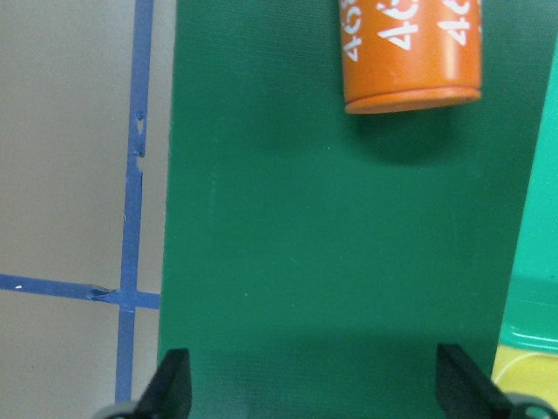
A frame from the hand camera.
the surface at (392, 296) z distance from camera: 17.5 centimetres
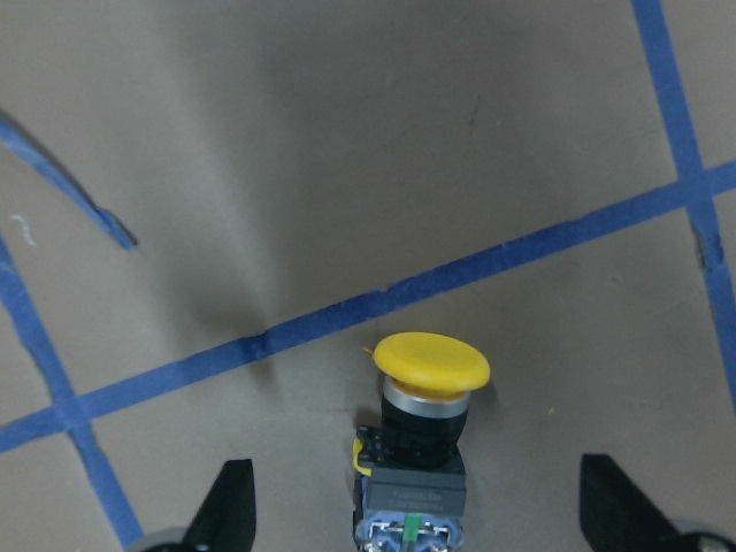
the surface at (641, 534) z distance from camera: 11.1 centimetres
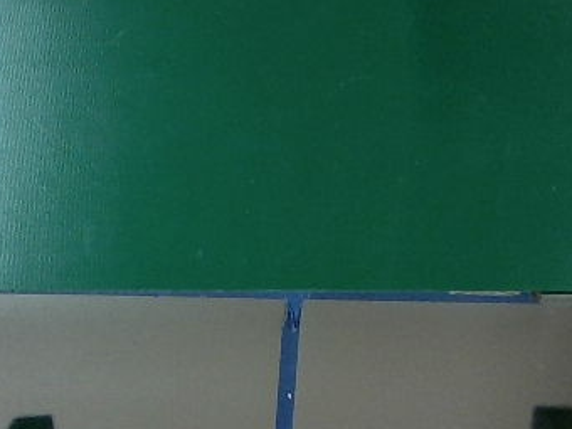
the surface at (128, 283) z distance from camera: 34.7 centimetres
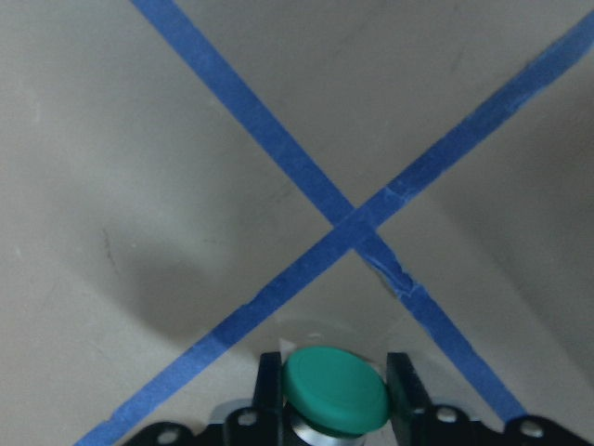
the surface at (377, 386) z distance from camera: 14.7 centimetres
